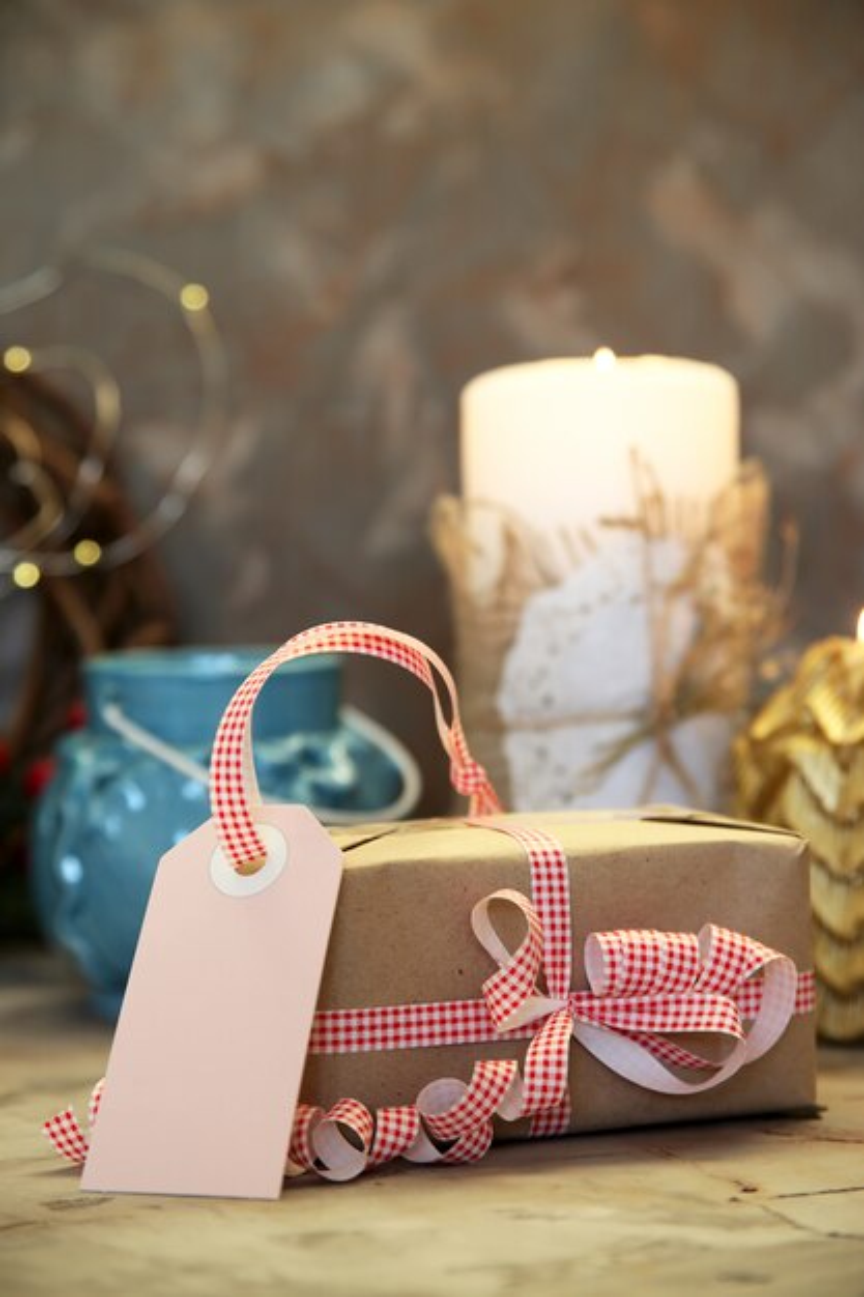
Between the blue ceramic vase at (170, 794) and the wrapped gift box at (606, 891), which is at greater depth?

the blue ceramic vase

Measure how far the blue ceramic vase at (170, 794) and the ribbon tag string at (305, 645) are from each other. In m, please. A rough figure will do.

About 0.16 metres.

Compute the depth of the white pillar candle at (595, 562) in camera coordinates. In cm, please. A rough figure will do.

Approximately 79 centimetres.

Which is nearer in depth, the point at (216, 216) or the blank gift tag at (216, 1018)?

The blank gift tag at (216, 1018) is closer.

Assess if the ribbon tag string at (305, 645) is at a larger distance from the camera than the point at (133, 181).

no

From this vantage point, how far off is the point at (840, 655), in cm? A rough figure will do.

Its depth is about 77 centimetres.

